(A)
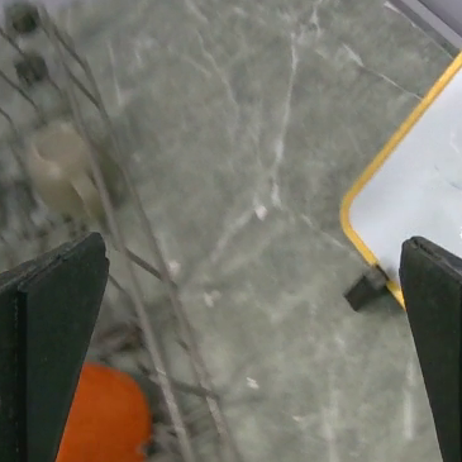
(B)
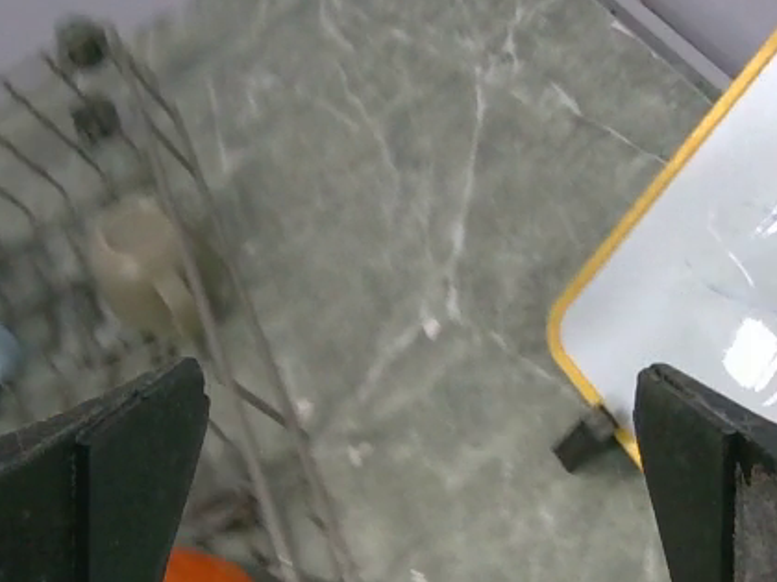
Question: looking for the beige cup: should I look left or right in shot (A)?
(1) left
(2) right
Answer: (1) left

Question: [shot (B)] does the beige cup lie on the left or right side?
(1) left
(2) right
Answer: (1) left

